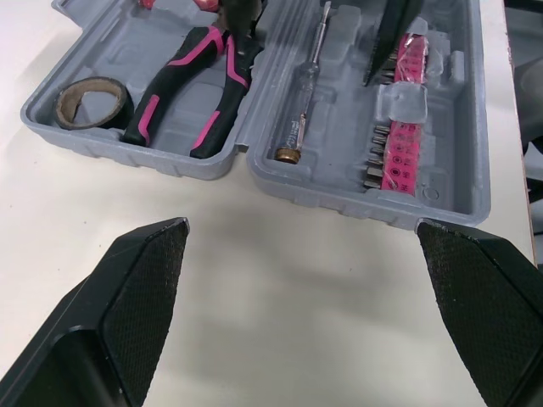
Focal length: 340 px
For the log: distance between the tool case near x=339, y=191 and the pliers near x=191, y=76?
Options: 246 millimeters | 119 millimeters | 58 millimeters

119 millimeters

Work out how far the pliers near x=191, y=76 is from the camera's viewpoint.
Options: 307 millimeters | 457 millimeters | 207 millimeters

207 millimeters

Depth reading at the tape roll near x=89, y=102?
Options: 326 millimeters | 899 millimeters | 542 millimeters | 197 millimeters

197 millimeters

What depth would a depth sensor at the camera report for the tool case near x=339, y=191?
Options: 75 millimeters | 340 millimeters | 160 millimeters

160 millimeters

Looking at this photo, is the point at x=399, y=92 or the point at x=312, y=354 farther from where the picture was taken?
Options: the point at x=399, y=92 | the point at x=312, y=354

the point at x=399, y=92

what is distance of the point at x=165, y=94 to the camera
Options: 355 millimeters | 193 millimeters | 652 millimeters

193 millimeters

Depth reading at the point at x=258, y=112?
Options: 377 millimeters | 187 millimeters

187 millimeters

